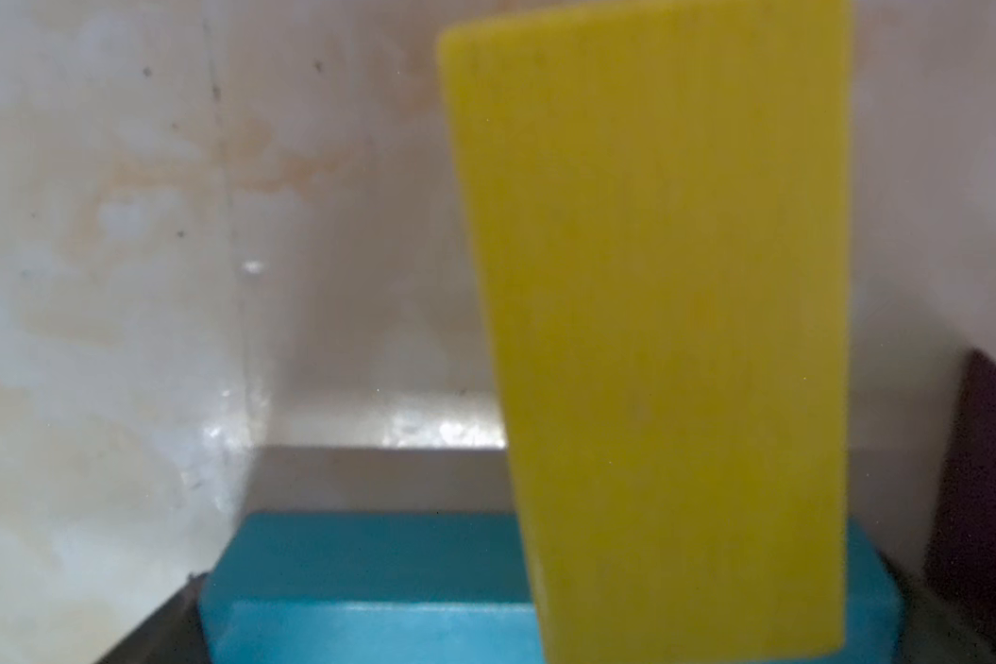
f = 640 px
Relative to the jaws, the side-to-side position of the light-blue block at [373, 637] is 2cm to the left.
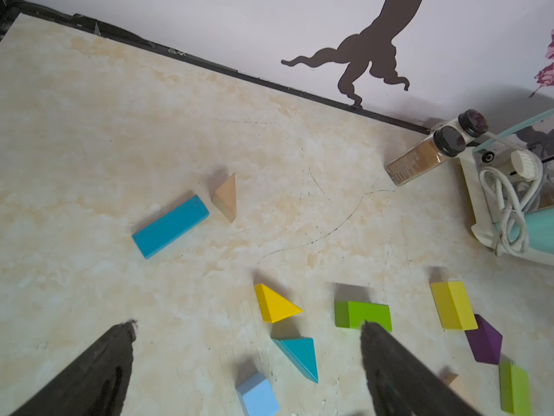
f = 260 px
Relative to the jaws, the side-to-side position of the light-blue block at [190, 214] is 6cm to the left.
